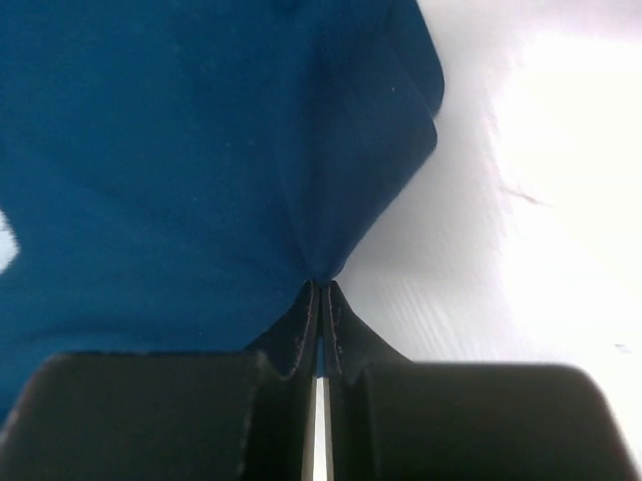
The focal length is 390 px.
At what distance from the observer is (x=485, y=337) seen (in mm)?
179

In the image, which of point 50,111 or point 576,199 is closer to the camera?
point 576,199

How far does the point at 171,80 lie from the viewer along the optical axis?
0.572 ft

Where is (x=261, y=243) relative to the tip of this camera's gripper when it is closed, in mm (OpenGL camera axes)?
(-29, 19, -45)

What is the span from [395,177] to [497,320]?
79mm

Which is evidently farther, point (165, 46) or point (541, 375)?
point (165, 46)

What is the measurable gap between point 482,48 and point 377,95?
0.144 feet

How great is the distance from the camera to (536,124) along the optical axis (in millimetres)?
154

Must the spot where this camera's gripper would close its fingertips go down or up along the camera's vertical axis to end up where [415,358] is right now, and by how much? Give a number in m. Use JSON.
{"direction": "down", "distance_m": 0.038}

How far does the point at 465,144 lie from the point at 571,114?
4.0cm

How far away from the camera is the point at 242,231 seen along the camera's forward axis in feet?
0.637

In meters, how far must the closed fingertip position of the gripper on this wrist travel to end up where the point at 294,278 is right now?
0.049

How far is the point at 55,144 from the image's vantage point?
0.624 ft

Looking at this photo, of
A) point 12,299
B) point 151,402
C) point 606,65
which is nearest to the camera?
point 151,402

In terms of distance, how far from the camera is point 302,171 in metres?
0.179

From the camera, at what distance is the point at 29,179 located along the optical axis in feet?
0.650

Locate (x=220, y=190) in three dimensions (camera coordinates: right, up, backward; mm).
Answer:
(-50, 27, -190)

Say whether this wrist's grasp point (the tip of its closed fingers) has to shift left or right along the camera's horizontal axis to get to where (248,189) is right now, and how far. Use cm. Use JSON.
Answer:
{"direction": "left", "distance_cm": 3.4}

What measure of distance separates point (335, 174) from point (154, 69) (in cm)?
9.3

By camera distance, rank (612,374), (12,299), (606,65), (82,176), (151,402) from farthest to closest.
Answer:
(12,299), (82,176), (612,374), (606,65), (151,402)

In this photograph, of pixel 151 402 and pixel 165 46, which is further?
pixel 165 46

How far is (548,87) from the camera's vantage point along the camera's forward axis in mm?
150

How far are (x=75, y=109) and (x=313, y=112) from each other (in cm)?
11.4

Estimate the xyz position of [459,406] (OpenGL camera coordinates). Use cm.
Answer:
(1.1, -1.3, -3.1)

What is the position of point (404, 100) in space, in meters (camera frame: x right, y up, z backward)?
(0.034, 0.060, -0.162)

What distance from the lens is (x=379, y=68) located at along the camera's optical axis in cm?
16.2

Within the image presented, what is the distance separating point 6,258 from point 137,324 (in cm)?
8.2
